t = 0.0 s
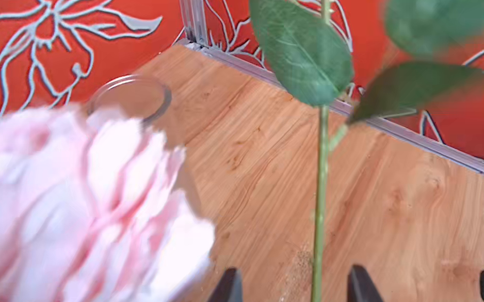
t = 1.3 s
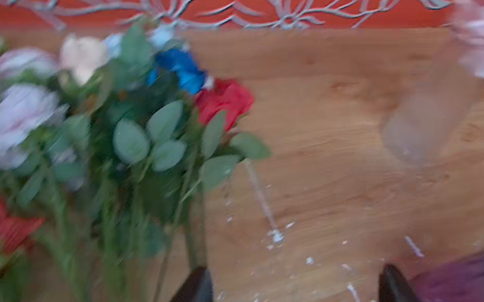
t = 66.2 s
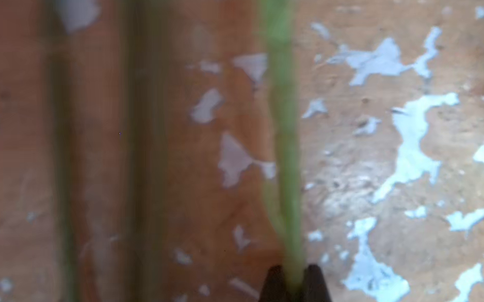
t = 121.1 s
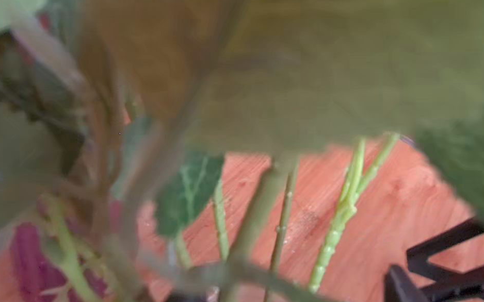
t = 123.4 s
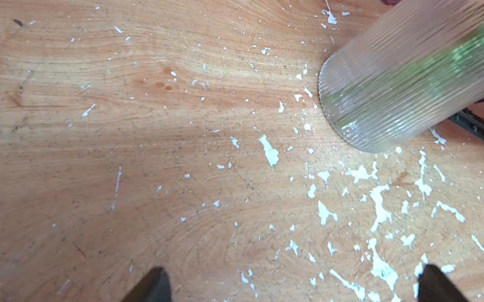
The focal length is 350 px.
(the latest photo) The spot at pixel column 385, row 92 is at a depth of 22.2 cm.
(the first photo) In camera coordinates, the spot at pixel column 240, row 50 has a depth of 74.0 cm.
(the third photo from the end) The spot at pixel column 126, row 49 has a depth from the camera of 8.3 cm.
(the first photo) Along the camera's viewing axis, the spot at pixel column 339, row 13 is 53.8 cm out.
